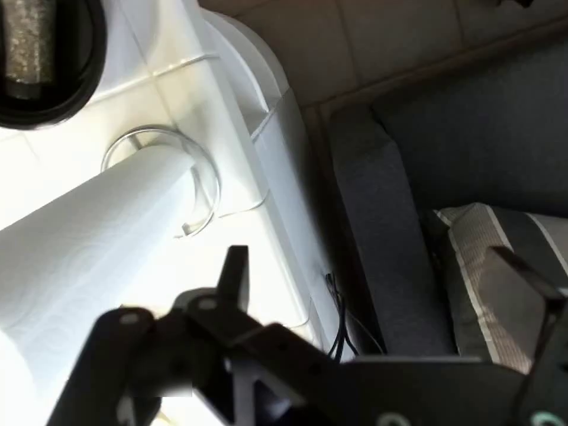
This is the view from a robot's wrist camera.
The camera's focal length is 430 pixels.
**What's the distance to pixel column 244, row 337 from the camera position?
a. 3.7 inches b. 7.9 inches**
a.

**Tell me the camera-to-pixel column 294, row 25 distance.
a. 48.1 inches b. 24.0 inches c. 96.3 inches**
a.

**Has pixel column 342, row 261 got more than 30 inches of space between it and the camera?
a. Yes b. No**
a.

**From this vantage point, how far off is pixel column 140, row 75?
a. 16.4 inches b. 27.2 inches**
a.

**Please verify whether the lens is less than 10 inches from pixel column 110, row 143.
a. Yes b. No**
b.

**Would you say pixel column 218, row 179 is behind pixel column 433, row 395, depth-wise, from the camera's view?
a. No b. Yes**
b.

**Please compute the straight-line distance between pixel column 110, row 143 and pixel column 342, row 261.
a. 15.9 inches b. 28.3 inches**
b.

